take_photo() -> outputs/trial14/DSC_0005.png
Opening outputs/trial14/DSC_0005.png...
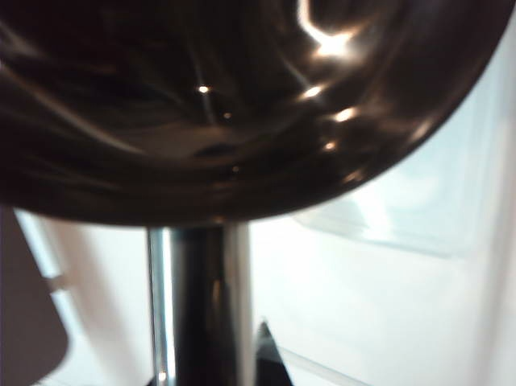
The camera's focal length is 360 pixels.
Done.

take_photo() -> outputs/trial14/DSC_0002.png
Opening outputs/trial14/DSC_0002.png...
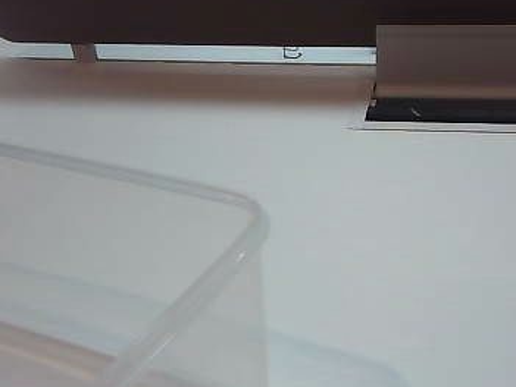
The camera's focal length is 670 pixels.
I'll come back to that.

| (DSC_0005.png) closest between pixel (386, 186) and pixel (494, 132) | Pixel (494, 132) |
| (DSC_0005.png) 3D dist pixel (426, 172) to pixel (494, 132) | 3.7cm |
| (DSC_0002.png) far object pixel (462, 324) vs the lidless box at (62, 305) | The lidless box at (62, 305) |
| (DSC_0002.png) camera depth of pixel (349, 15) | 61.3cm |
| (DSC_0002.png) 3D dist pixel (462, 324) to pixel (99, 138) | 34.6cm |
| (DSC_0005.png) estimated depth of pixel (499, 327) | 20.3cm |
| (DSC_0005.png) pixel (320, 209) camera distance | 24.2cm |
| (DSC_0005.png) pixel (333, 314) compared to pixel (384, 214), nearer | Pixel (384, 214) |
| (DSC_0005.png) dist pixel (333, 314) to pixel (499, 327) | 10.1cm |
